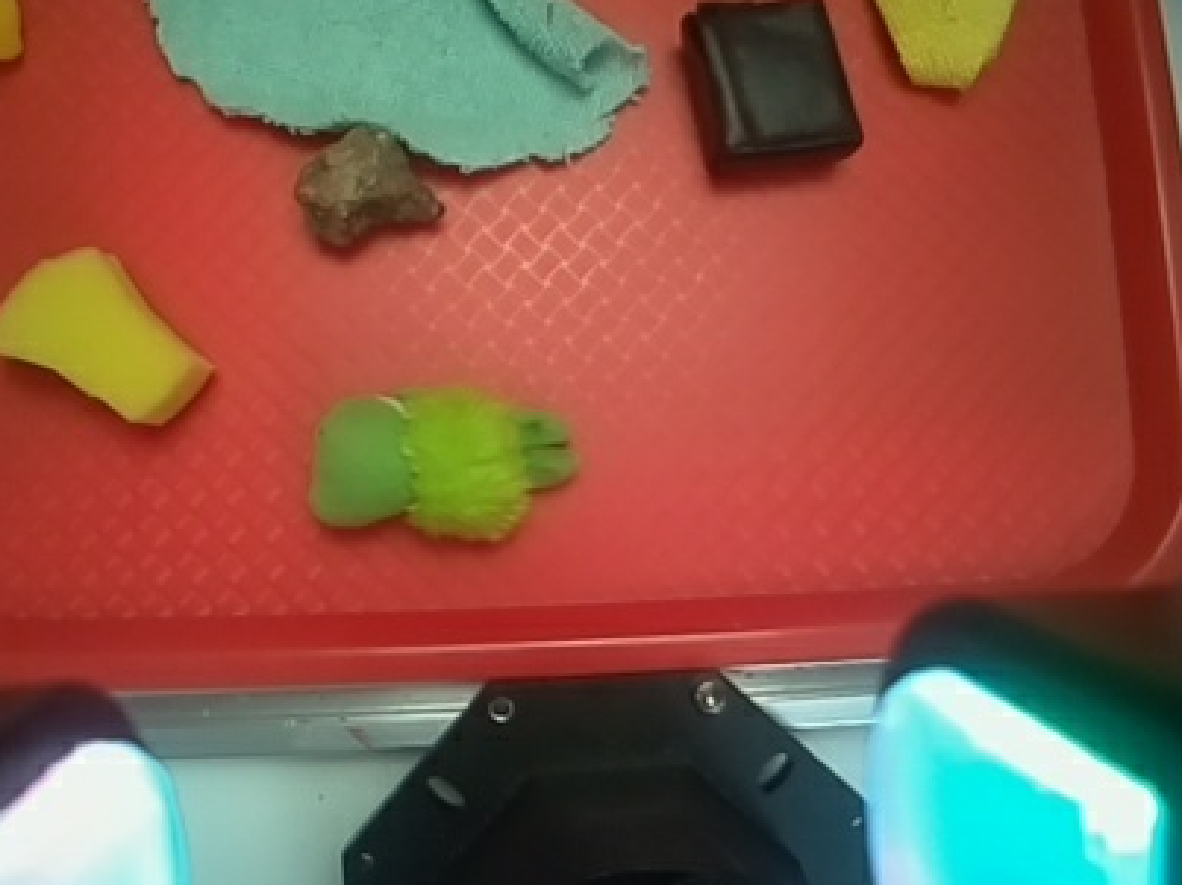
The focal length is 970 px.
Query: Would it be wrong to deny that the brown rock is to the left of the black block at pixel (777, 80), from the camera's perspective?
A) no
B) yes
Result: B
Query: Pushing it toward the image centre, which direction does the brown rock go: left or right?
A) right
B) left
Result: A
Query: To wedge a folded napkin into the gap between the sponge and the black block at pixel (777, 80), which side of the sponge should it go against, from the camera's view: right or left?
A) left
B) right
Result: B
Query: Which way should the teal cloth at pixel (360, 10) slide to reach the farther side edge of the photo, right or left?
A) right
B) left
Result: A
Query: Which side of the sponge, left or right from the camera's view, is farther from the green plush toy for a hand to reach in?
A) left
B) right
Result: A
